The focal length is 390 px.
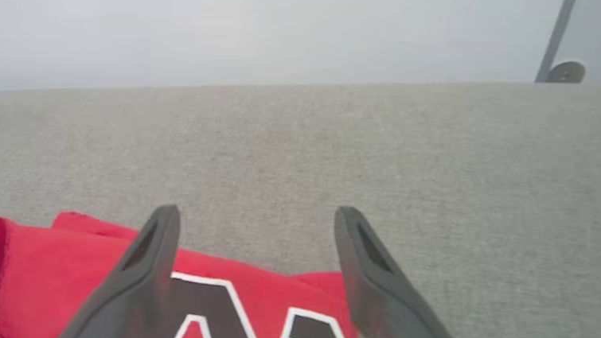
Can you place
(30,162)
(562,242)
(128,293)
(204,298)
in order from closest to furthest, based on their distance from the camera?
(128,293)
(204,298)
(562,242)
(30,162)

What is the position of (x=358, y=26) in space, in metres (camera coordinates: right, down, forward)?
(0.074, -0.183, 0.512)

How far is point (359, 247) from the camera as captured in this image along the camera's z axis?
0.094 m

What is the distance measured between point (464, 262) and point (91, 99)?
38.5 cm

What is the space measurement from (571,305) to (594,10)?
1.394 ft

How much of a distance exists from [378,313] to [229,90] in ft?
1.139

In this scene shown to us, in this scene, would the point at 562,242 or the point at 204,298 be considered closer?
the point at 204,298

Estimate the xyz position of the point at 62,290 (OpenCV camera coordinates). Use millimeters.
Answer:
(-112, 58, 175)

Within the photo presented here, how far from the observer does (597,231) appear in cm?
24.3

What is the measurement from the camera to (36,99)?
0.422m

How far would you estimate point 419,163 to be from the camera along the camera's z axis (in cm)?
28.9

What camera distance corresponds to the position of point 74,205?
0.274 m

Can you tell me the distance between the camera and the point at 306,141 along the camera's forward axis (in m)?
0.314

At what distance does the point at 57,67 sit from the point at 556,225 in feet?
2.219

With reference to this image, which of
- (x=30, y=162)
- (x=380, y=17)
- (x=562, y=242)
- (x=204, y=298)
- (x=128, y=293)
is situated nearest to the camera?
(x=128, y=293)

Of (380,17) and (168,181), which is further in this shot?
(380,17)

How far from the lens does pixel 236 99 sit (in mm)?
380

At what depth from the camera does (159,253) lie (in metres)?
0.086

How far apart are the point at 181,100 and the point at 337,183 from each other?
19.6 centimetres

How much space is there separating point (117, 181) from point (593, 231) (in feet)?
1.020

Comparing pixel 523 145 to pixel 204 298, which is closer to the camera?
pixel 204 298

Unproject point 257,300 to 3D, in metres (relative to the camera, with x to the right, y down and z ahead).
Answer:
(-0.018, 0.053, 0.160)

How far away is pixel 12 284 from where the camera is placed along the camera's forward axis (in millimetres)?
179
